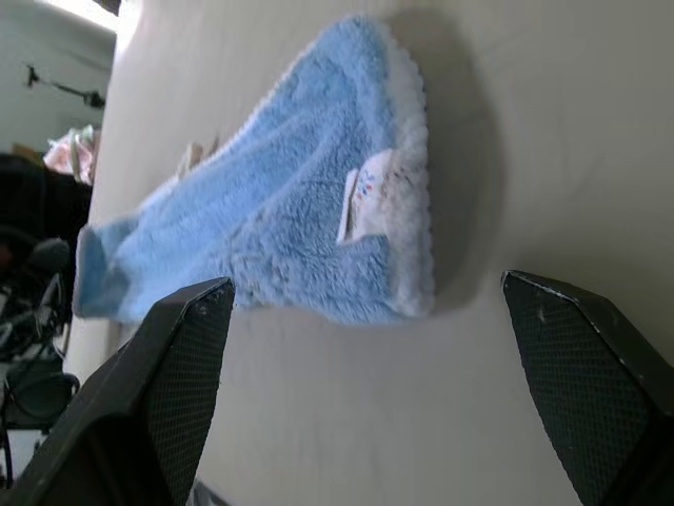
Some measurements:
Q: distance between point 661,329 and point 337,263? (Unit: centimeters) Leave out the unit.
7.5
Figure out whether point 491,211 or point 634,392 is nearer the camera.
point 634,392
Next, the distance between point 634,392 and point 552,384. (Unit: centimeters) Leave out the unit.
2.1
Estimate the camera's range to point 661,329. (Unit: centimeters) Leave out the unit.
8.5
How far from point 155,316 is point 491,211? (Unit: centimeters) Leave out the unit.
8.4
